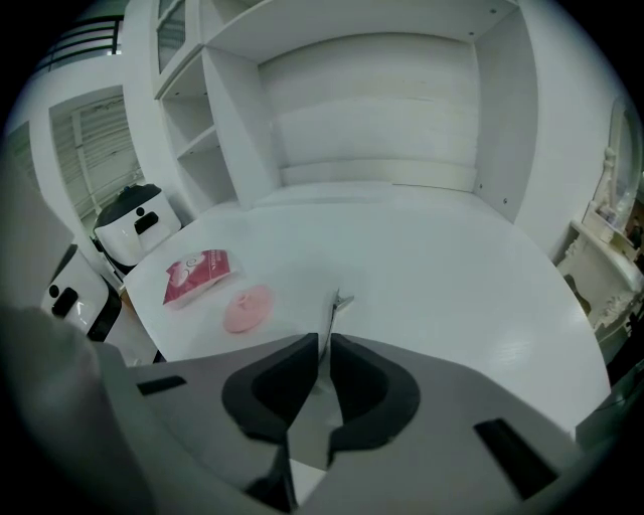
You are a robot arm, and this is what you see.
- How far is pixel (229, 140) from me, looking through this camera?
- Looks like 30.6 cm.
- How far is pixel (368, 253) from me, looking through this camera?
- Looks like 18.9 cm.
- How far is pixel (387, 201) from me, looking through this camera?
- Looks like 32.4 cm.
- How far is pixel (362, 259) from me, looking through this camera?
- Looks like 18.3 cm.
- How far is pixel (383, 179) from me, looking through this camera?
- Looks like 44.8 cm.
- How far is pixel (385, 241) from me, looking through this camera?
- Looks like 20.5 cm.
